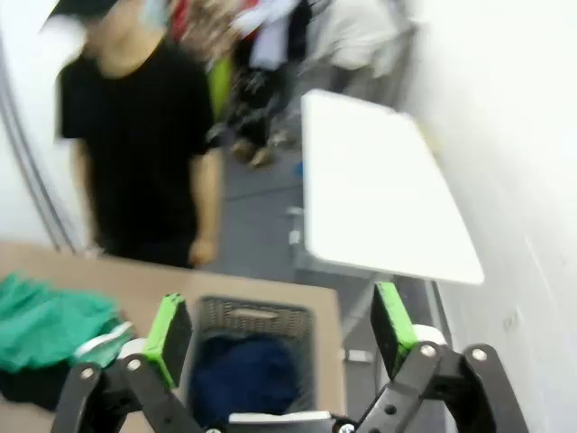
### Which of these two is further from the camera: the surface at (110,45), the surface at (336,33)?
the surface at (336,33)

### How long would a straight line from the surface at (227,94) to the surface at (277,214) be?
102 centimetres

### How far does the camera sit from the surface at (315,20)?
205 centimetres

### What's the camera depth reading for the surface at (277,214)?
226 centimetres

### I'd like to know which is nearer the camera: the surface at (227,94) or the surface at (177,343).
the surface at (177,343)

